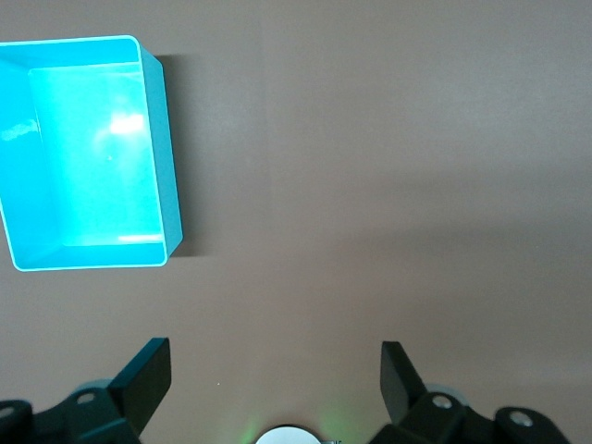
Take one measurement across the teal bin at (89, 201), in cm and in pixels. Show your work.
Real size ≈ 32.3 cm
Edges: (80, 39), (93, 268)
Size in pixels = √((93 - 80)² + (268 - 39)²) = 229 px
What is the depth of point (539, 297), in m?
0.642
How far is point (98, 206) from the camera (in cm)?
62.0
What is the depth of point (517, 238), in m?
0.618
